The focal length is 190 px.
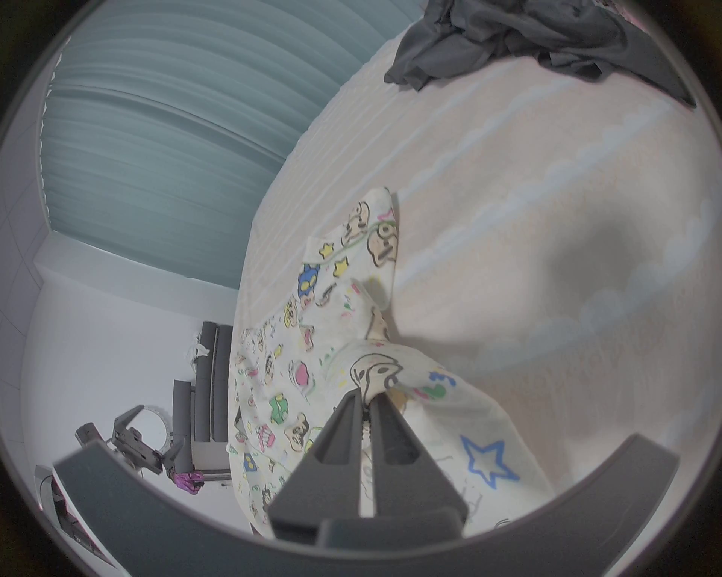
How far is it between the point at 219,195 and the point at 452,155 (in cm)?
164.7

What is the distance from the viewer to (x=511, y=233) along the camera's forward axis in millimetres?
95

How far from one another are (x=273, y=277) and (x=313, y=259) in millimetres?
203

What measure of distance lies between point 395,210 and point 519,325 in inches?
5.45

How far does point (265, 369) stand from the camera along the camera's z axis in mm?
298

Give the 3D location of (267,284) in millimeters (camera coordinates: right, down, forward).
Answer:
(-215, -10, 424)

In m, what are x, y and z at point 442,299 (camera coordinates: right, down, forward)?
(0.052, 0.007, 0.120)

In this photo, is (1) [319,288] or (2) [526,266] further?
(1) [319,288]

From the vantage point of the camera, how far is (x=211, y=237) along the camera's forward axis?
1.454 m

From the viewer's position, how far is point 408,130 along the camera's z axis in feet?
0.626

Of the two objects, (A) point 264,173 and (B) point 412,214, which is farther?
(A) point 264,173

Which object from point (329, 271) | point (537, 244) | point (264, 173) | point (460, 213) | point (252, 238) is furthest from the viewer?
point (264, 173)

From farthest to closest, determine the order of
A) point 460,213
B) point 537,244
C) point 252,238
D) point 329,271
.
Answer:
point 252,238 → point 329,271 → point 460,213 → point 537,244

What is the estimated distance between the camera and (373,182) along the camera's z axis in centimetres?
21.4

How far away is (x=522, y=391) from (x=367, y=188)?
239 mm

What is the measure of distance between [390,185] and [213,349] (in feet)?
7.408

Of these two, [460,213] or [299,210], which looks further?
[299,210]

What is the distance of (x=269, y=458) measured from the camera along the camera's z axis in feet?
0.741

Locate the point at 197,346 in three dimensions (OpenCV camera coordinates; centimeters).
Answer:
(-165.7, 57.7, 156.7)

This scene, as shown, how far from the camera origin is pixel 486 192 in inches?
4.36

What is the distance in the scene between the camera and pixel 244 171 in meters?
1.086

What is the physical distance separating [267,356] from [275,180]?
97.2cm

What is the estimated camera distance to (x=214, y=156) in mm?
925
